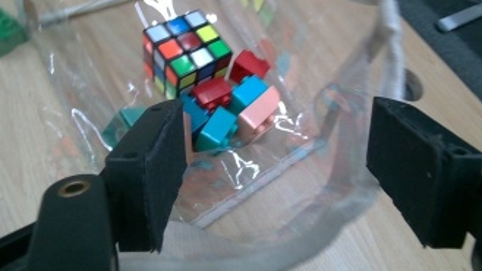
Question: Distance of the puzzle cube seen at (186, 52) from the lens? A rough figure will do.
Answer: 26 cm

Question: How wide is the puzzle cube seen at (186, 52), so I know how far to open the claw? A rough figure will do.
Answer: 8 cm

